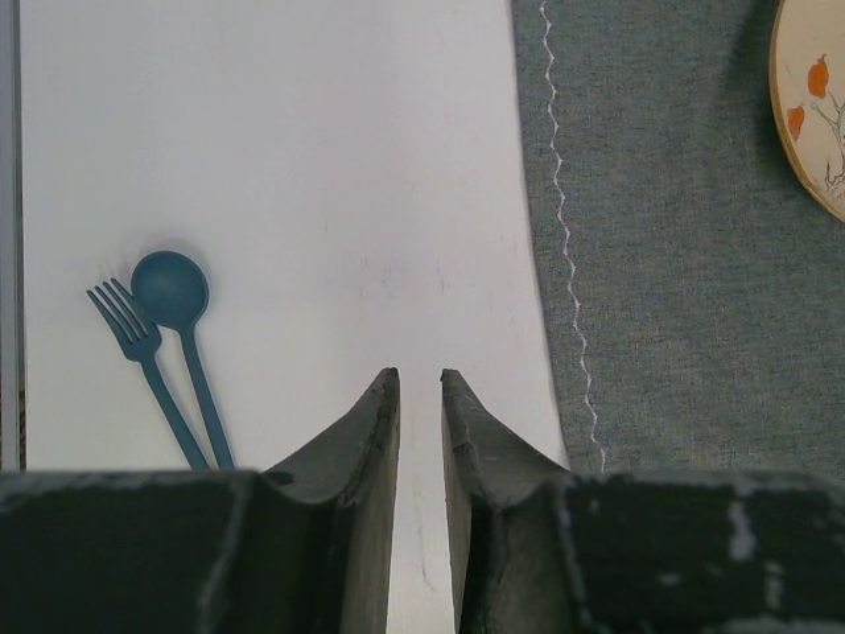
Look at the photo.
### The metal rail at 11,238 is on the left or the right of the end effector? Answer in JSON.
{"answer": "left"}

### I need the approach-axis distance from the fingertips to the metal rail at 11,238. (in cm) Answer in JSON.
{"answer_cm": 16.2}

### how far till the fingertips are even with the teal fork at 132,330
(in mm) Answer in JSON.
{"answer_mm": 104}

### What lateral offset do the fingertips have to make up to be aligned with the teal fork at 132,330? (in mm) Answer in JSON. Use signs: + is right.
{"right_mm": -168}

